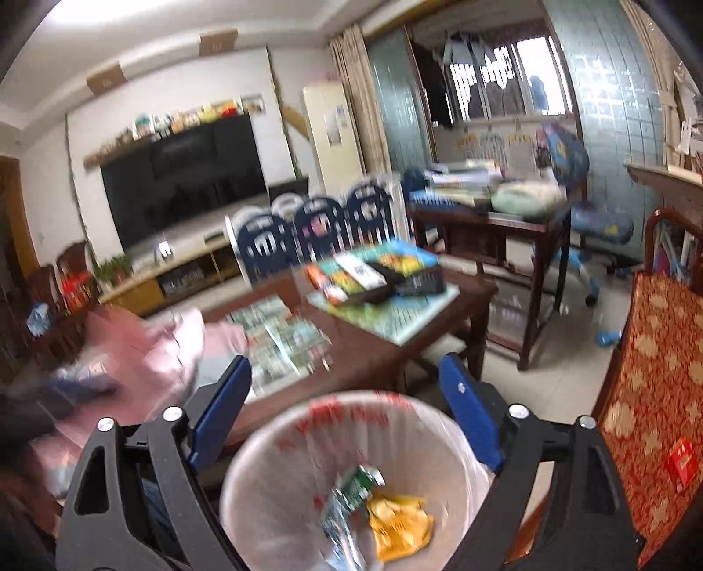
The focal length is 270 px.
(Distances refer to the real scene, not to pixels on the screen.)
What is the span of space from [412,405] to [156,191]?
2.848 metres

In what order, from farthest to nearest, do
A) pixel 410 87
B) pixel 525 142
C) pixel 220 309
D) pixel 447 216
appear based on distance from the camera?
pixel 525 142 > pixel 410 87 > pixel 447 216 > pixel 220 309

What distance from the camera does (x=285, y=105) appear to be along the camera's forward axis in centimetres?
246.9

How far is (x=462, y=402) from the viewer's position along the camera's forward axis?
3.56 inches

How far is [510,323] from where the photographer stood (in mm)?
953

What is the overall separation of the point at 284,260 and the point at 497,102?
3.110 m

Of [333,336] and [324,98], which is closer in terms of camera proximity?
[333,336]

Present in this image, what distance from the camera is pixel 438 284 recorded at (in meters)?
0.532

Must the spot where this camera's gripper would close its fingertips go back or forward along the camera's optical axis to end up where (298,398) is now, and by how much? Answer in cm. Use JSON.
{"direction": "forward", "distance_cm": 22.0}

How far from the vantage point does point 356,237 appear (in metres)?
1.862

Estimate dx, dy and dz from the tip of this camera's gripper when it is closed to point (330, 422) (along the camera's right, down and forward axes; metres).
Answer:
(-0.025, 0.143, 0.192)

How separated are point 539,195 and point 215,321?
897 millimetres

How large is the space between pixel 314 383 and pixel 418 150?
2639 mm

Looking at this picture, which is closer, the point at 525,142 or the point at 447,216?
the point at 447,216

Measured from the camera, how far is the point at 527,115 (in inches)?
82.80

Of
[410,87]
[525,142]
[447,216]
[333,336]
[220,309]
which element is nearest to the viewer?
[333,336]

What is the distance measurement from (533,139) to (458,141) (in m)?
1.096

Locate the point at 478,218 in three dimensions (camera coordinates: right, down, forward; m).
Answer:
(0.375, -0.193, 0.700)

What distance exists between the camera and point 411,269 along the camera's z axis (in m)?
0.576

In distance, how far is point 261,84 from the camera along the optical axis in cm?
225.3

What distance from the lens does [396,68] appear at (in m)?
2.043

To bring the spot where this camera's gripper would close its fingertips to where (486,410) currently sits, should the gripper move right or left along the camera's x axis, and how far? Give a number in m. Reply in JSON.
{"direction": "right", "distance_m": 0.045}

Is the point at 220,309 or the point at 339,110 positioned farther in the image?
the point at 339,110

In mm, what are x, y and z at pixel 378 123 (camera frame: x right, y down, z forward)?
(308, -1694, 2462)

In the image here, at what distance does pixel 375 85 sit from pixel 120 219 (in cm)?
294.4

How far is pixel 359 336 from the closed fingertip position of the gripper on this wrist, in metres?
0.330

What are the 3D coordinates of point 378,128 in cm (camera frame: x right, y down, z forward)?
(31.4, -164.5, 249.7)
